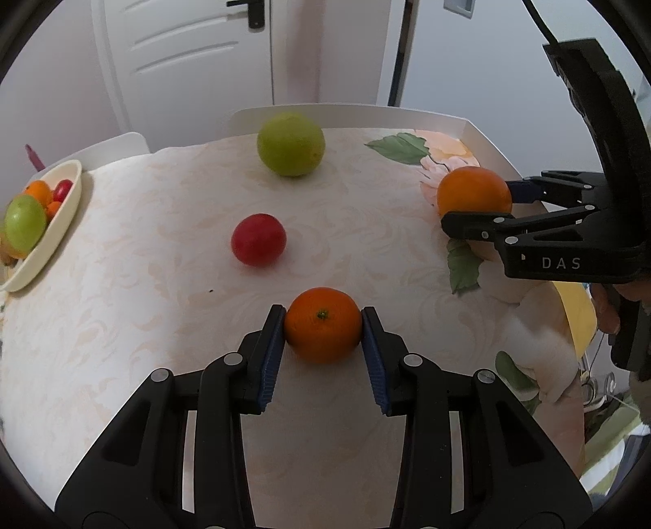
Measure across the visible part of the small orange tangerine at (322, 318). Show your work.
True size ≈ 3.5 cm
Opposite edges: (321, 287), (324, 364)
Size in the image = √((324 − 321)² + (364 − 287)²) = 77 px
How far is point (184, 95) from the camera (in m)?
0.830
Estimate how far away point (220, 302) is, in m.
0.134
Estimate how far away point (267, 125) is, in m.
0.172
